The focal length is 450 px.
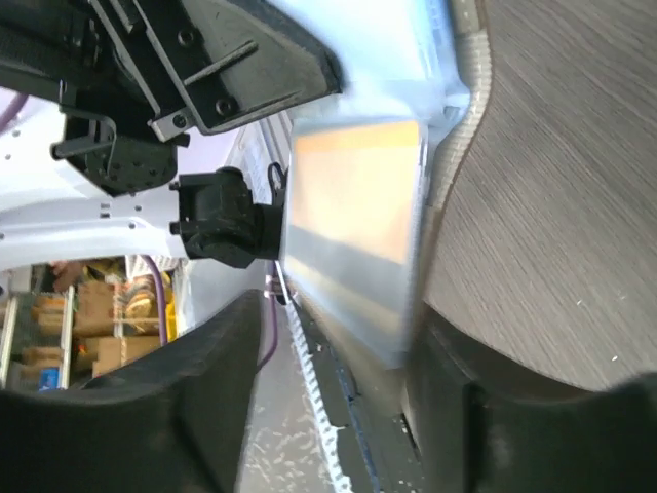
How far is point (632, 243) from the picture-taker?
0.228 m

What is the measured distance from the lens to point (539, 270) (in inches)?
10.69

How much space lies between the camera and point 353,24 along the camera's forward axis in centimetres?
11.8

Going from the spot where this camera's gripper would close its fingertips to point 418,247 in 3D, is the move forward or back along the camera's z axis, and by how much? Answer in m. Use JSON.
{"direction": "back", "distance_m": 0.034}

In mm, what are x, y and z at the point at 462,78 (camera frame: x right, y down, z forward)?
(31, -39, 102)

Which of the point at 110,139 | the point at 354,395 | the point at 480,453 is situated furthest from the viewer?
the point at 354,395

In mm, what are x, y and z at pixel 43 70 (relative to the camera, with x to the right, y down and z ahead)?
(-151, -93, 238)

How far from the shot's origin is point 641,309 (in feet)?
0.727

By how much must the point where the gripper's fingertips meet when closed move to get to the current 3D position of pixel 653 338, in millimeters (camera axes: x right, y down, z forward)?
(161, 29, 66)

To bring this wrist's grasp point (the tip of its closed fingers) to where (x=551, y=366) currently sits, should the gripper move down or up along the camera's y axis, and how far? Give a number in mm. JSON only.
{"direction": "down", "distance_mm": 54}

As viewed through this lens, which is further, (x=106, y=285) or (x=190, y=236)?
(x=106, y=285)

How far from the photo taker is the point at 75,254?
418 mm

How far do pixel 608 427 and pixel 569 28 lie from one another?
302 mm

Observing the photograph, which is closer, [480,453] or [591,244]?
[480,453]

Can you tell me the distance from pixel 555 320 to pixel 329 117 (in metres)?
0.193

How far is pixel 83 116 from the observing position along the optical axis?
273mm

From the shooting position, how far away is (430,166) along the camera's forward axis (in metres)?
0.115

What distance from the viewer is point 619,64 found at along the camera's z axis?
9.54 inches

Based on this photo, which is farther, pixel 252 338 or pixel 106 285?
pixel 106 285

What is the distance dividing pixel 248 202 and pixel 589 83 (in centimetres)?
31.7

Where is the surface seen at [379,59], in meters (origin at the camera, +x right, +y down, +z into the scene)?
(0.014, -0.050, 0.117)

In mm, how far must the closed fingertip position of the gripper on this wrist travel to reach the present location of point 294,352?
393

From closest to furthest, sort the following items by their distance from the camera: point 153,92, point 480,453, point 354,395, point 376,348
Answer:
point 480,453, point 376,348, point 153,92, point 354,395

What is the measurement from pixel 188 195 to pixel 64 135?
0.144 m

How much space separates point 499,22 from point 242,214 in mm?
278

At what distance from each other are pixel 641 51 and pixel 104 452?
0.971 feet

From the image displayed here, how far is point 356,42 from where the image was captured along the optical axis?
122 millimetres
